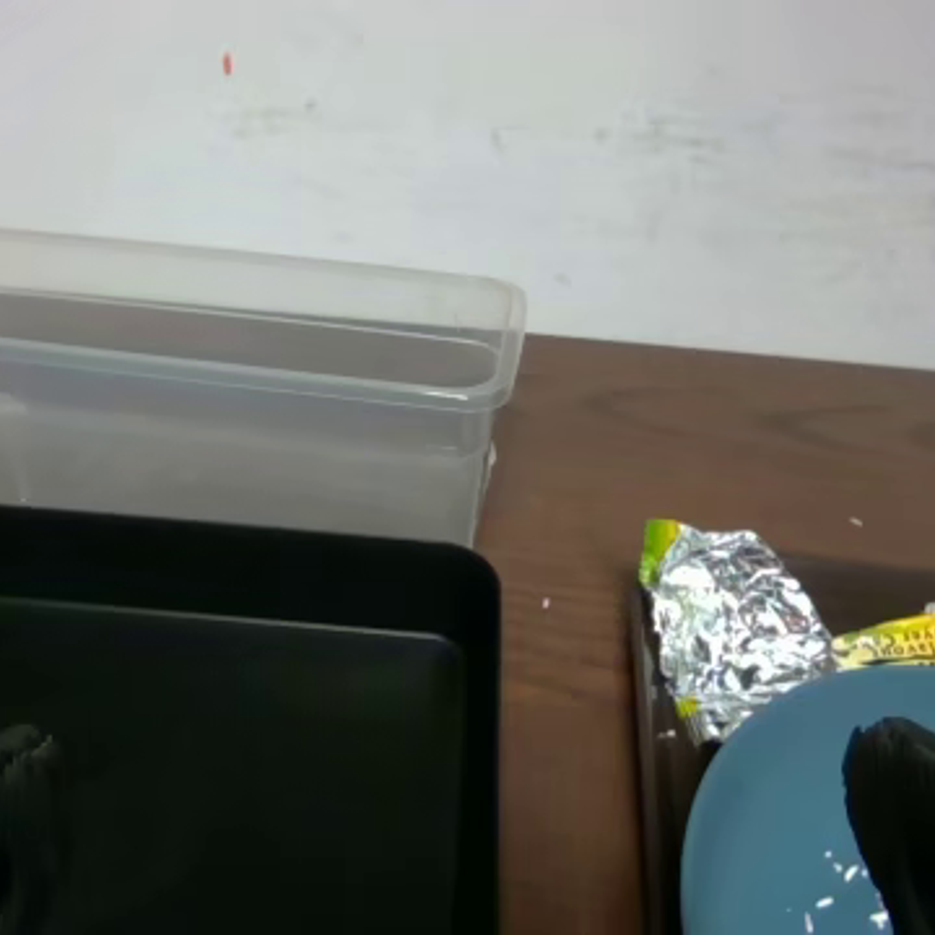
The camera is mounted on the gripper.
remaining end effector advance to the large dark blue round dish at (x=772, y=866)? 0.106 m
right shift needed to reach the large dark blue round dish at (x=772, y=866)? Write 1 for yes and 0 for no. 1
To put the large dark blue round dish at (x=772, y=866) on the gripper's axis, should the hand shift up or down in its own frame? down
